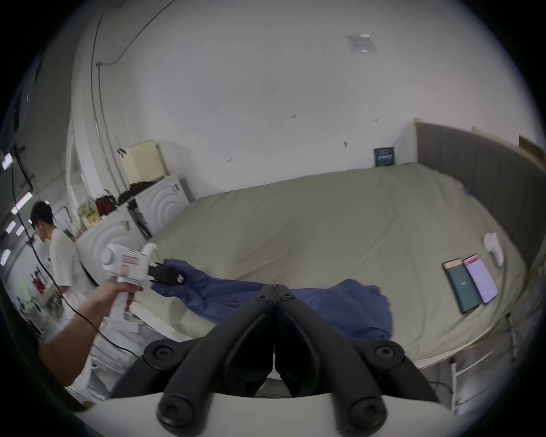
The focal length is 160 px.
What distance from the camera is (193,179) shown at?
5.144ft

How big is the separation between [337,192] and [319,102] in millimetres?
714

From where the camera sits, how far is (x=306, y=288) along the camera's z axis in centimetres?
38.5

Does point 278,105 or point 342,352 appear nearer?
point 342,352

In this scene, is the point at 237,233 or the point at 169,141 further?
the point at 169,141

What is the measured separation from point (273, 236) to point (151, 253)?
0.423 metres

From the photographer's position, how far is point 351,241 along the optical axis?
0.473 meters

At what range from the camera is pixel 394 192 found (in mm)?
614

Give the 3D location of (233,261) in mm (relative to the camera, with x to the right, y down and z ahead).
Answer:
(-140, 152, 553)

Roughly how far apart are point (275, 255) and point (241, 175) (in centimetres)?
106.5

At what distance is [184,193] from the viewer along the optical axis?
1520 millimetres

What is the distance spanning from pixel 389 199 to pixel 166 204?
5.427 ft

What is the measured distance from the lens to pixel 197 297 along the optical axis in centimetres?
36.5

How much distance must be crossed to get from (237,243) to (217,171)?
104.6 centimetres

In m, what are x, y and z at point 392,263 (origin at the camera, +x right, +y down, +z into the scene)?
(0.325, 0.122, 0.349)

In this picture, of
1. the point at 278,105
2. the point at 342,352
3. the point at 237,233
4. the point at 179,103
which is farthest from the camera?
the point at 179,103

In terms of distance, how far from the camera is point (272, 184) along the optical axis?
120.9cm

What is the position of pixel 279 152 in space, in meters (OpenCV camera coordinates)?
(0.048, -0.528, 1.217)

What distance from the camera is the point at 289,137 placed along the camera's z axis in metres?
1.136

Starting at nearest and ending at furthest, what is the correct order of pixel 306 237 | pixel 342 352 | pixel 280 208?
1. pixel 342 352
2. pixel 306 237
3. pixel 280 208

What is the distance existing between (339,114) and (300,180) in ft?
1.929

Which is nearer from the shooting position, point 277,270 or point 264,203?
point 277,270

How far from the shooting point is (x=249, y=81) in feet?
3.101
